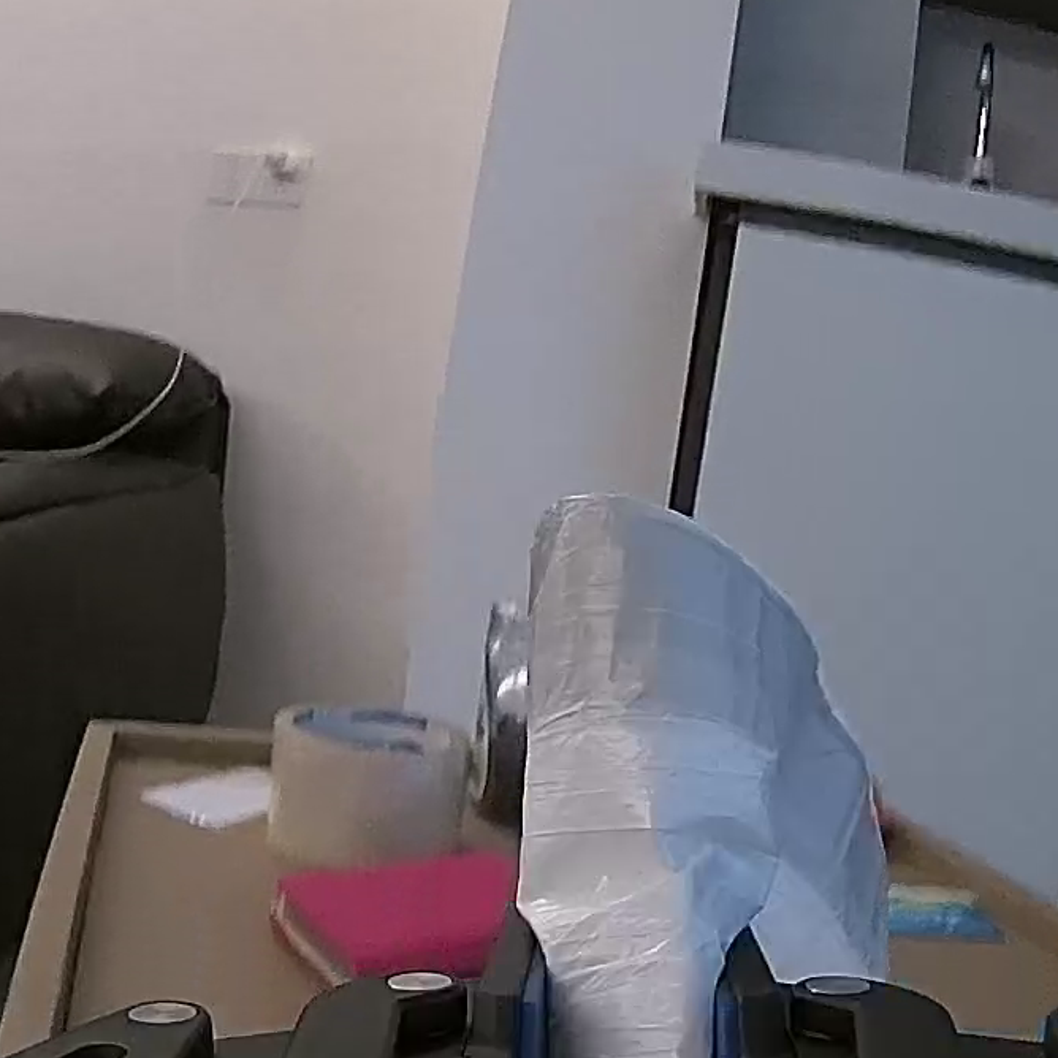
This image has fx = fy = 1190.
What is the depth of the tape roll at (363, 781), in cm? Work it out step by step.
Actual size ≈ 8.5 cm
Edges: (273, 784), (464, 792)
Apparent size = √((464 − 273)² + (792 − 784)²) = 191 px
Depth = focal length × actual size / apparent size = 1190 × 8.5 / 191 = 53.0 cm
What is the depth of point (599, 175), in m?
1.191
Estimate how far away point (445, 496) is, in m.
1.251
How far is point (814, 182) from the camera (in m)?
1.065
